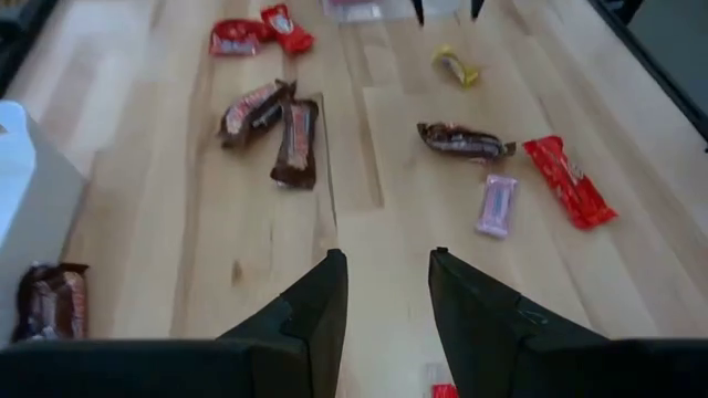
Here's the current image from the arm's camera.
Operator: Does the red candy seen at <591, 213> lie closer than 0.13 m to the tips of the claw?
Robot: no
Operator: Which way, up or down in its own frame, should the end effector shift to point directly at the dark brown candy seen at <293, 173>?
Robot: down
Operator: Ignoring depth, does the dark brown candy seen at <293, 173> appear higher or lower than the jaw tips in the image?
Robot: higher
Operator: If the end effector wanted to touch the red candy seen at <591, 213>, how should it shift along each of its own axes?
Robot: 0.181 m to the right, 0.053 m down and 0.175 m forward
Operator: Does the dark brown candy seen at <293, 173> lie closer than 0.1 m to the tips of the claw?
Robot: no
